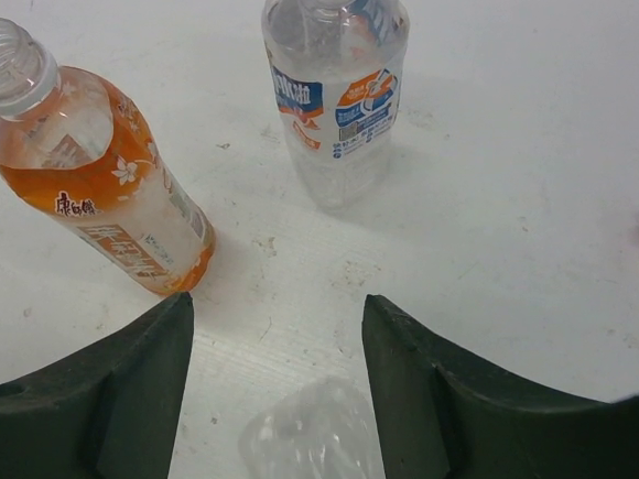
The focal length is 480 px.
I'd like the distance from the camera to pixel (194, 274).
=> Maybe 12.8 in.
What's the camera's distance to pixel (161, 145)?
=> About 15.4 in.
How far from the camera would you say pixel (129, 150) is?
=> 7.7 in, roughly.
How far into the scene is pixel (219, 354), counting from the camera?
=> Roughly 12.9 in from the viewpoint.
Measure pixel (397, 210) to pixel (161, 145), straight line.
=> Estimated: 7.9 in.
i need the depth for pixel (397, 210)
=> Close to 14.3 in.
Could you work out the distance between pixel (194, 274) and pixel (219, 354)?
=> Roughly 2.3 in in a straight line.
